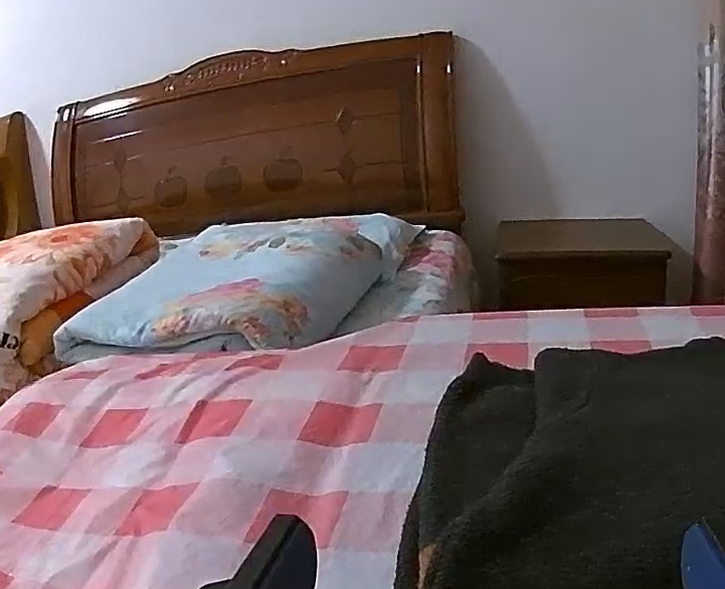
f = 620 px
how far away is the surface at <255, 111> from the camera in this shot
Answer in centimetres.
roughly 187.1 cm
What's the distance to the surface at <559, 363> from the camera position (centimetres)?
roughly 38.9 cm
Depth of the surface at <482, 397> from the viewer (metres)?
roughly 0.377 m
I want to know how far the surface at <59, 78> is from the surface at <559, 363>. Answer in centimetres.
roughly 233.1 cm
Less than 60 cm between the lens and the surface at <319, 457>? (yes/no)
yes
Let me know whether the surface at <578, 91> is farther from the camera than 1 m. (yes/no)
yes
